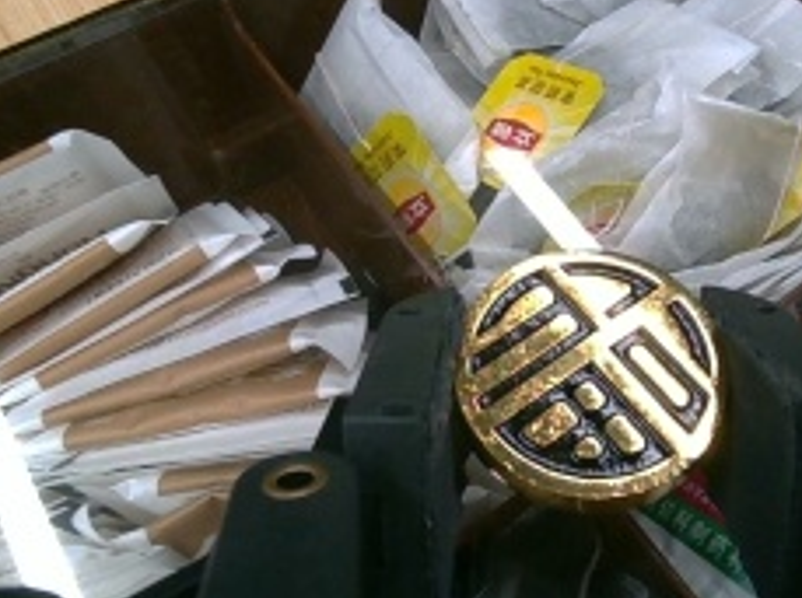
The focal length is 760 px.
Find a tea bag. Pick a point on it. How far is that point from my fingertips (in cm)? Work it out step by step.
Where the fingertips would meet: at (573, 337), depth: about 11.2 cm
Tea bag: at (709, 197), depth: about 14.8 cm
Ahead = object depth - fingertip depth = 14.8 - 11.2 = 3.6 cm
Right of the fingertips: about 2.9 cm
Down from the fingertips: about -2.5 cm
Total distance = sqrt(ahead^2 + right^2 + down^2) = sqrt(3.6^2 + 2.9^2 + (-2.5)^2) = 5.3 cm
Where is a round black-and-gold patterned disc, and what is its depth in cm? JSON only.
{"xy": [590, 365], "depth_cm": 8.9}
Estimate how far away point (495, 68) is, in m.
0.17
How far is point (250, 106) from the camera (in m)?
0.18
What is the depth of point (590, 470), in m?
0.08
